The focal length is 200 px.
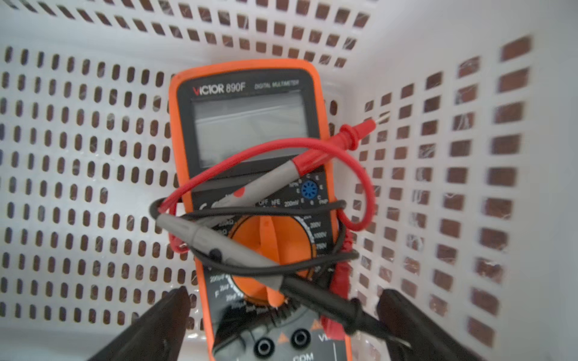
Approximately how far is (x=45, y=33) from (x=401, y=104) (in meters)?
0.226

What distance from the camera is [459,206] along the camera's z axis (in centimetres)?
8.0

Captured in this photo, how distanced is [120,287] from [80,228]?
47mm

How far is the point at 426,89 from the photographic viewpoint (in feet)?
0.320

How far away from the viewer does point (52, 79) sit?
0.448 ft

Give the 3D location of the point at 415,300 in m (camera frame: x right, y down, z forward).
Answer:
(0.061, 0.051, 0.093)

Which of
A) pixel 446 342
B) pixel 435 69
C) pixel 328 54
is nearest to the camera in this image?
pixel 446 342

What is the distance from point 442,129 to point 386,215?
47 mm

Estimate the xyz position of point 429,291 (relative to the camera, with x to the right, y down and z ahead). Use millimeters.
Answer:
(64, 44, 88)

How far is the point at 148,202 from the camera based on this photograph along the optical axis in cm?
14.3

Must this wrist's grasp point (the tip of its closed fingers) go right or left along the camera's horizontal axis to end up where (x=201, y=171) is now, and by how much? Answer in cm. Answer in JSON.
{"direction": "left", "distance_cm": 4.0}

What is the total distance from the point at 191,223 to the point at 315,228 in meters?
0.061

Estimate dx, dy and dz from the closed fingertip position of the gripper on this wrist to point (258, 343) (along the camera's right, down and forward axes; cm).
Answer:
(-1.3, 3.0, 1.3)

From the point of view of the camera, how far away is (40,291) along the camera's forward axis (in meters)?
0.139

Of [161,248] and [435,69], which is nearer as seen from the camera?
[435,69]

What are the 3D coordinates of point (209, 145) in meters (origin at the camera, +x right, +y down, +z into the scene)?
(-0.036, -0.017, 0.101)

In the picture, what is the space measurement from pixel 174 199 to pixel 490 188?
0.129m

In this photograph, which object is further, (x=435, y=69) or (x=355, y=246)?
(x=355, y=246)

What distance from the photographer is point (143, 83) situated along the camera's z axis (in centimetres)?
14.1

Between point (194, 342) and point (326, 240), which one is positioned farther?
point (194, 342)

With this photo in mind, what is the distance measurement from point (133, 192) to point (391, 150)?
6.65 inches

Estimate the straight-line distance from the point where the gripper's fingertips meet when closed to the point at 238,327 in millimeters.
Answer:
33

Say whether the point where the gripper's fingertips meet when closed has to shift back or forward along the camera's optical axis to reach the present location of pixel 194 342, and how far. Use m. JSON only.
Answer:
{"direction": "forward", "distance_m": 0.050}

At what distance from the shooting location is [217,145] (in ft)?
0.334

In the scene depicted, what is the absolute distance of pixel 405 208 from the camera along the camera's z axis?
10.2cm

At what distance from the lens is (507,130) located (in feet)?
0.227

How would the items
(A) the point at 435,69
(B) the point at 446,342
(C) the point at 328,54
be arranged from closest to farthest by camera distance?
1. (B) the point at 446,342
2. (A) the point at 435,69
3. (C) the point at 328,54
